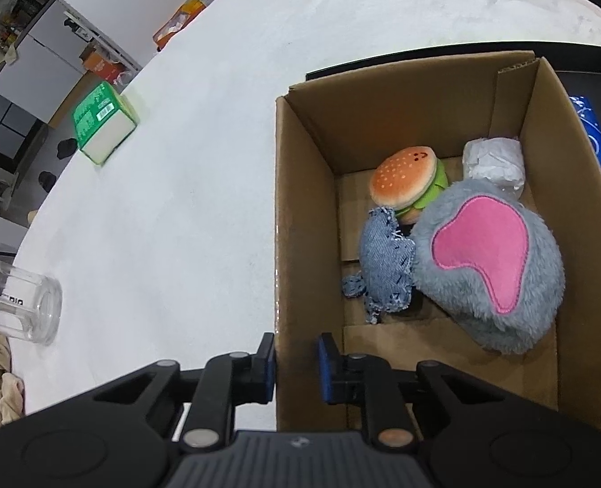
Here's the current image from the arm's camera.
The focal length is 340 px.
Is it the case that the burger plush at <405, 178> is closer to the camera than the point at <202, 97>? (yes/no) Yes
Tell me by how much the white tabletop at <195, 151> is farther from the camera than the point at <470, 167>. Roughly 16.2 centimeters
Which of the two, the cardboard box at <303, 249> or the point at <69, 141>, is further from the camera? The point at <69, 141>
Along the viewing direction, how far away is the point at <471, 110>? Roughly 15.5 centimeters
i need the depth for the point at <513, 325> Roughly 10.6 centimeters
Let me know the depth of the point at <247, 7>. Roughly 41.0 centimeters
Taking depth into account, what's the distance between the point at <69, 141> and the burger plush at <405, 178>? Roughly 196.6 centimeters
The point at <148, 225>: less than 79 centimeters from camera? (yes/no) Yes
